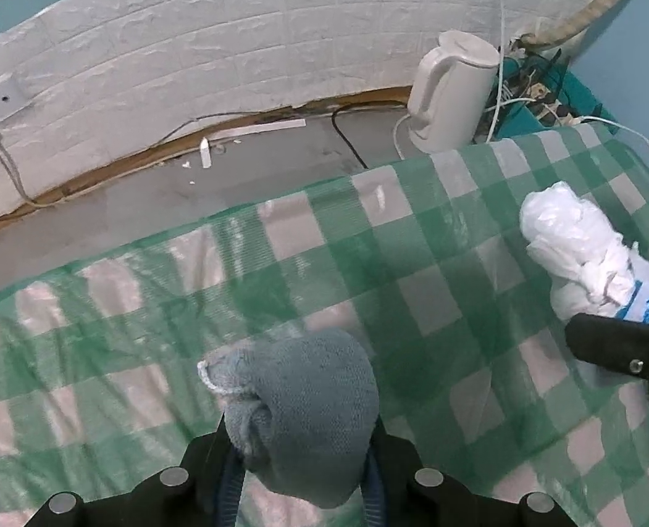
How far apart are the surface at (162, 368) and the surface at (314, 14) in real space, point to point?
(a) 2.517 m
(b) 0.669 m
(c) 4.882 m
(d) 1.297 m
b

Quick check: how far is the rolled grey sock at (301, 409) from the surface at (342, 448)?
0.015 m

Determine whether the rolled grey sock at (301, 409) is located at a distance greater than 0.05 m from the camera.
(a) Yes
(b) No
a

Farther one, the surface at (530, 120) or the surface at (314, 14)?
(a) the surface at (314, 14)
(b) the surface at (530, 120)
b

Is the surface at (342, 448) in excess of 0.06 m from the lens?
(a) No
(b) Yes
b

